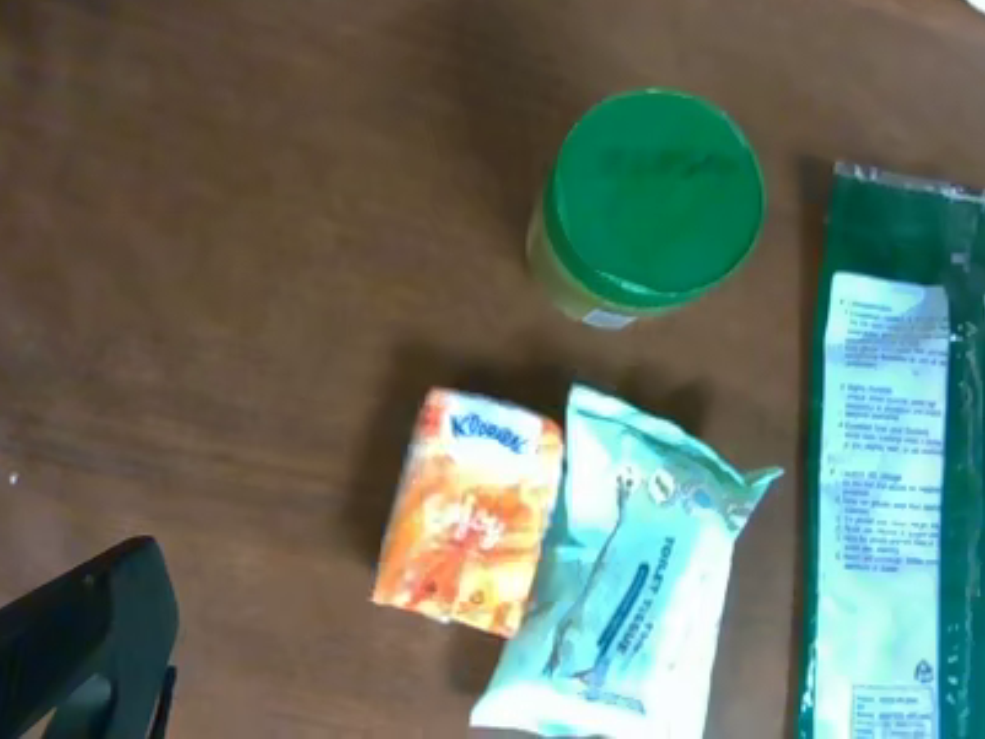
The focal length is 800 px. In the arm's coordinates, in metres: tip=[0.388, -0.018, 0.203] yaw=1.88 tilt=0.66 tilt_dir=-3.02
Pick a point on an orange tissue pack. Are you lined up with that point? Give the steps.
Orange tissue pack: pixel (482, 472)
Going straight down, the gripper lands at: (492, 497)
Offset right in the picture ≈ -0.005 m
Offset up in the picture ≈ 0.009 m
Picture right, in the arm's axes = (cos(yaw), sin(yaw)) = (cos(1.88), sin(1.88)) = (-0.304, 0.953)
Picture up, in the arm's axes = (-sin(yaw), cos(yaw)) = (-0.953, -0.304)
Move = offset right * picture right + offset up * picture up = -0.005 * (-0.304, 0.953) + 0.009 * (-0.953, -0.304) = (-0.007, -0.008) m
New position = tip + move = (0.388, -0.018) + (-0.007, -0.008) = (0.381, -0.026) m
Distance to move = sqrt((-0.007)^2 + (-0.008)^2) = 0.011 m
Lined up (within 0.02 m)? 0.011 < 0.02, so yes
